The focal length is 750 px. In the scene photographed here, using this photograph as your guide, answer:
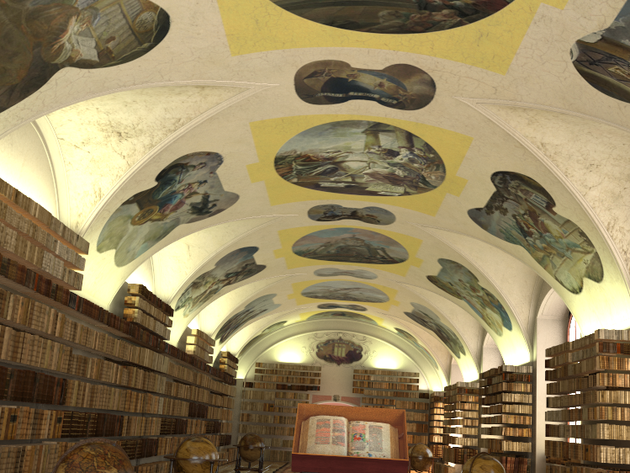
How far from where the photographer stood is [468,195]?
55.1ft

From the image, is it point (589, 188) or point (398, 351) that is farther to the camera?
point (398, 351)

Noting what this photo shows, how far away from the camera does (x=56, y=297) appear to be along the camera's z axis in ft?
42.1

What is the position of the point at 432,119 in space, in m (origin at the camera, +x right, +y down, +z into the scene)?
(2.17, -2.16, 13.75)

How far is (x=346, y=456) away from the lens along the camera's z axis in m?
7.83

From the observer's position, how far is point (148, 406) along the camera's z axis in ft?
63.8

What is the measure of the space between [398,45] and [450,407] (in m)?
21.7

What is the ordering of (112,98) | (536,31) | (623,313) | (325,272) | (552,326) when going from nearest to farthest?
(536,31)
(112,98)
(623,313)
(552,326)
(325,272)

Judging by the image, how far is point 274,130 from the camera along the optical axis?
14.7 metres

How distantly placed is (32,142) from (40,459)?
5.31 metres

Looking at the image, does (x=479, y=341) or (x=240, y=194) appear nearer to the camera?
(x=240, y=194)

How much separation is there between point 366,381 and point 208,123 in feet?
86.5

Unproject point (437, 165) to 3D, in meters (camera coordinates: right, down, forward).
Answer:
(2.61, -1.51, 15.81)

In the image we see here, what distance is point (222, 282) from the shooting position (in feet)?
81.2

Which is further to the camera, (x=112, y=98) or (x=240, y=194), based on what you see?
(x=240, y=194)

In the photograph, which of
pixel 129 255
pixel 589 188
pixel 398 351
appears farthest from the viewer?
pixel 398 351

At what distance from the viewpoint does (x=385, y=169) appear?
16.8m

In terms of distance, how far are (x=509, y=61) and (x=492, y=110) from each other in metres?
1.73

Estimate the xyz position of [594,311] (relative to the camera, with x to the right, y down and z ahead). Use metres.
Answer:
(6.13, 1.65, 16.04)

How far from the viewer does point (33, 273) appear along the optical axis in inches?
462

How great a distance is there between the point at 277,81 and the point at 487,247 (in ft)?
32.3

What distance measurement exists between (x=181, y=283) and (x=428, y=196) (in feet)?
26.6

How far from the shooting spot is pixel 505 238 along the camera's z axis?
1791 cm
